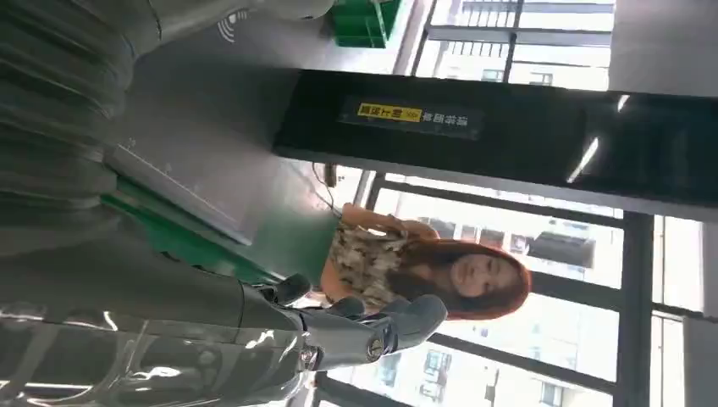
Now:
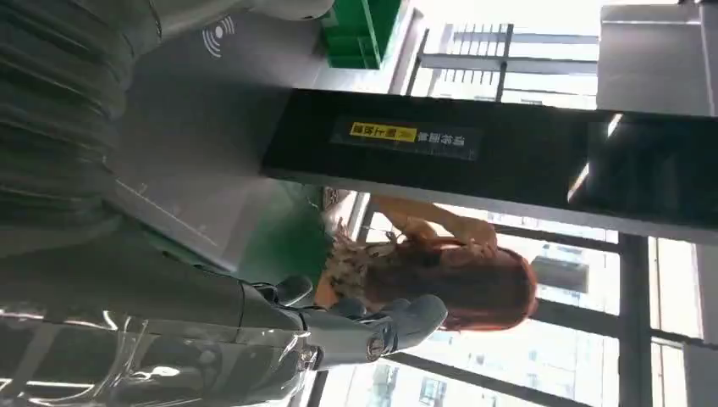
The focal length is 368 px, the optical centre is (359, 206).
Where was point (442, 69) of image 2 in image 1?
[450, 41]
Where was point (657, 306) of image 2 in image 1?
[660, 280]
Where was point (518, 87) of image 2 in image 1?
[529, 60]
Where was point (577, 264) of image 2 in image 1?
[583, 239]
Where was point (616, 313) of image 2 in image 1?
[619, 287]
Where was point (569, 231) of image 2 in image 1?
[575, 207]
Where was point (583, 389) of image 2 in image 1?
[585, 362]
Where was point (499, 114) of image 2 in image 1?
[504, 95]
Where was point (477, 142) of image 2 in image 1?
[481, 123]
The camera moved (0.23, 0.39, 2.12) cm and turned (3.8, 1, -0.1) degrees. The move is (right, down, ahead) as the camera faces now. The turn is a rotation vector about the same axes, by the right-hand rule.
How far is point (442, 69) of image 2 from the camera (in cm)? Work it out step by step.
Same point in image 1: (450, 41)
Lens distortion: small
Corrected for the turn = (450, 41) rotated by (-3.8, -1, 0.1) degrees = (441, 70)
Shift in x = 441 − 442 = -1 px, too small to triangulate
Depth by eye ≈ 389.0 cm
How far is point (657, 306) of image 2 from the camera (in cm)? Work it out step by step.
Same point in image 1: (660, 280)
Lens distortion: small
Corrected for the turn = (660, 280) rotated by (-3.8, -1, 0.1) degrees = (654, 305)
Shift in x = 654 − 657 = -3 px, too small to triangulate
Depth by eye ≈ 255.6 cm
